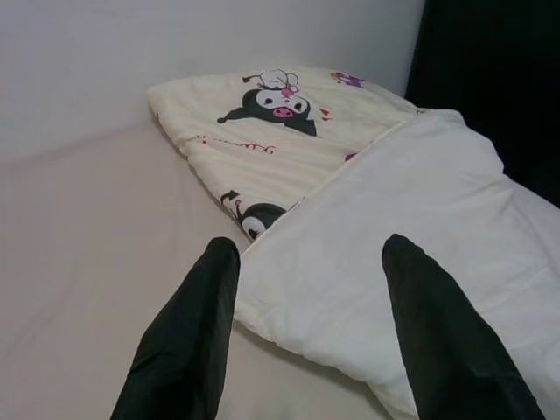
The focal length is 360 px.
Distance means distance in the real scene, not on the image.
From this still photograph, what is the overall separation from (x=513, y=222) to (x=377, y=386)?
0.348 meters

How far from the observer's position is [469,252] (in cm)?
48.6

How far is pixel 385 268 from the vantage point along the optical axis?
0.107 meters

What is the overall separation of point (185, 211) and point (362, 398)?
397 mm

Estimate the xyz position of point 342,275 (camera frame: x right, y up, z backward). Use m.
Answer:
(0.072, -0.080, -0.431)

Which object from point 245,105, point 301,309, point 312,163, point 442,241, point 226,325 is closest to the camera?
point 226,325

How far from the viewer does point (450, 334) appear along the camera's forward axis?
0.068 m

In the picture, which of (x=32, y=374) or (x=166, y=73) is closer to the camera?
(x=32, y=374)

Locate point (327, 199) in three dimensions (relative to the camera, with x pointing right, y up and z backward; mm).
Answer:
(64, 14, -517)

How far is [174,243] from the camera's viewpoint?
0.562 metres

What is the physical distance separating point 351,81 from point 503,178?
474mm

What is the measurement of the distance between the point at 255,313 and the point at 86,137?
0.609 meters

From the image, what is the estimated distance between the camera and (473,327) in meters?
0.068

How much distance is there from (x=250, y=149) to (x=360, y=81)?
428mm

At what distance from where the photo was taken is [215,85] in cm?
81.5

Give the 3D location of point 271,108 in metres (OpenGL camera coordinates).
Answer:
(-0.026, 0.225, -0.794)

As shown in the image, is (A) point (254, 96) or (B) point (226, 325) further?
(A) point (254, 96)

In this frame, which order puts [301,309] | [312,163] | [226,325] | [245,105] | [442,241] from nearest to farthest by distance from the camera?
[226,325], [301,309], [442,241], [312,163], [245,105]

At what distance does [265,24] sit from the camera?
34.28 inches

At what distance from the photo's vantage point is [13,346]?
44.1 cm

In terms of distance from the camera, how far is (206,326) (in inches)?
2.70

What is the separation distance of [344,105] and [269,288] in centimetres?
54.5

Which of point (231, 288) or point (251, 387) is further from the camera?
point (251, 387)
